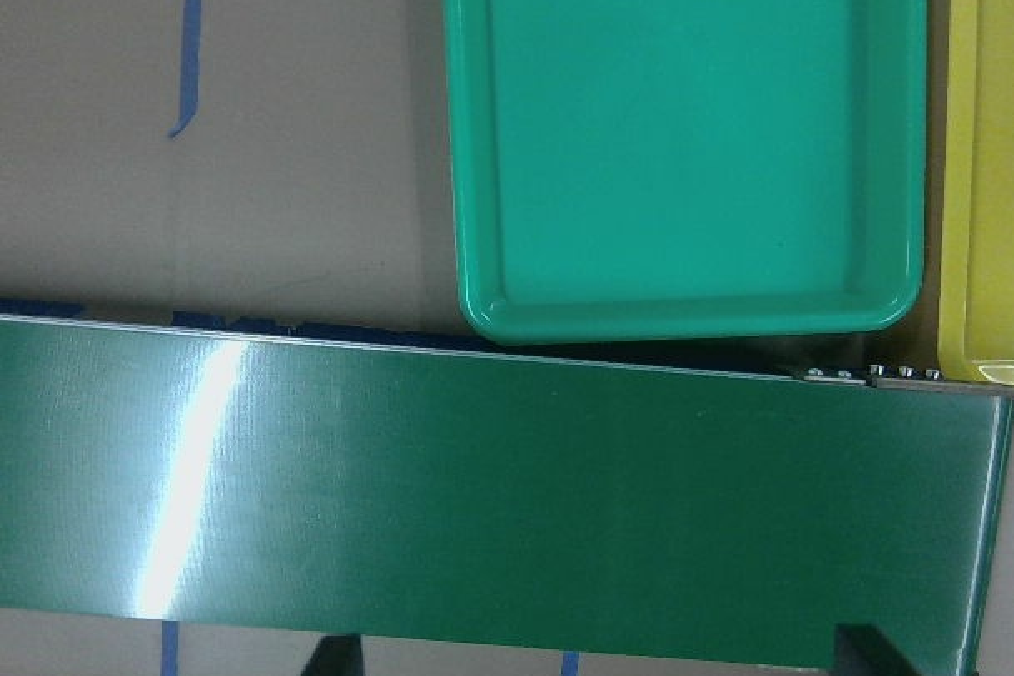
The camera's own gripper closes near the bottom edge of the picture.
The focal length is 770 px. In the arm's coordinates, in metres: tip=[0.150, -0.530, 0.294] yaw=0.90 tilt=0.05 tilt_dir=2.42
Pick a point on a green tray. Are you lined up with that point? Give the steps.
Green tray: at (690, 144)
Where the gripper would land: (560, 453)
Error right in the picture ≈ 0.078 m
Error up in the picture ≈ 0.163 m
Picture right, in the arm's axes = (cos(yaw), sin(yaw)) = (cos(0.90), sin(0.90)) = (0.622, 0.783)
Picture up, in the arm's axes = (-sin(yaw), cos(yaw)) = (-0.783, 0.622)
Move = error right × picture right + error up × picture up = 0.078 × (0.622, 0.783) + 0.163 × (-0.783, 0.622) = (-0.079, 0.162) m
Target = tip + move = (0.150, -0.530) + (-0.079, 0.162) = (0.071, -0.368) m
Distance to move = √((-0.079)² + 0.162²) = 0.180 m
Lined up (within 0.02 m)? 0.180 ≥ 0.02, so no
